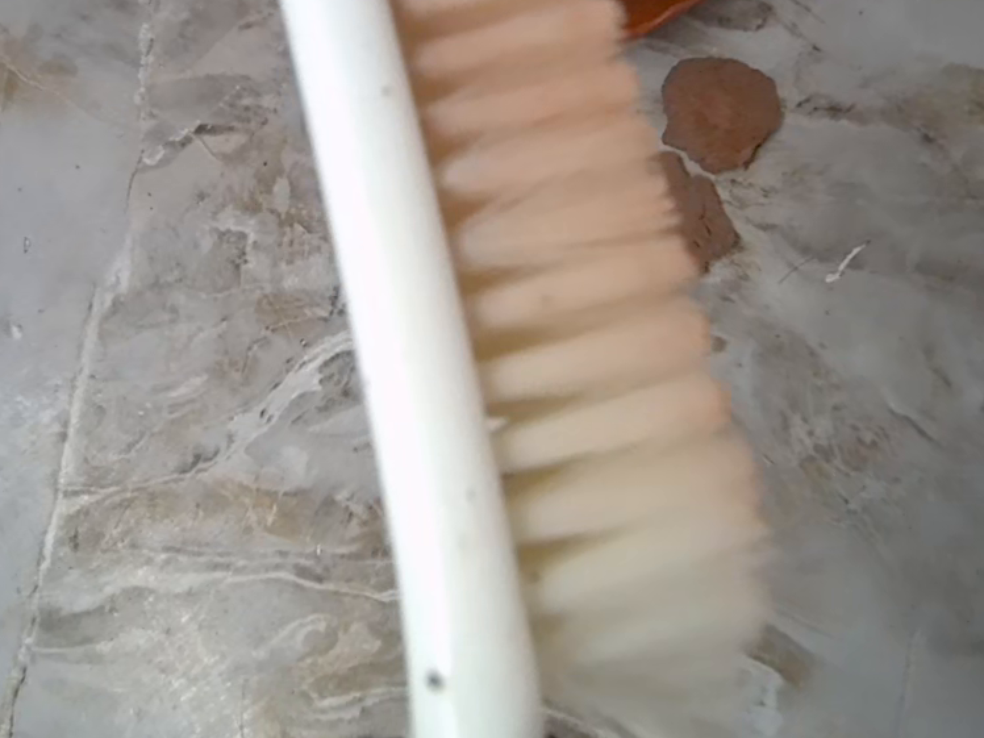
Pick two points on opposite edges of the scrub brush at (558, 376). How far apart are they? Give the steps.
True span ~ 2.9 cm
Edges: (367, 403), (705, 356)
Span in pixels = sqrt((705 - 367)**2 + (403 - 356)**2) = 341 px
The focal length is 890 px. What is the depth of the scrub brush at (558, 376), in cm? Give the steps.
Depth = focal length * true span / span in pixels = 890 * 2.9 / 341 = 7.6 cm
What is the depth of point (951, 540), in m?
0.265
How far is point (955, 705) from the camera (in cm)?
25.3
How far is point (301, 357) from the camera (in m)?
0.306
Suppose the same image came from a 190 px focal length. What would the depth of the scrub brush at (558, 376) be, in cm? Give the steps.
Depth = focal length * true span / span in pixels = 190 * 2.9 / 341 = 1.6 cm
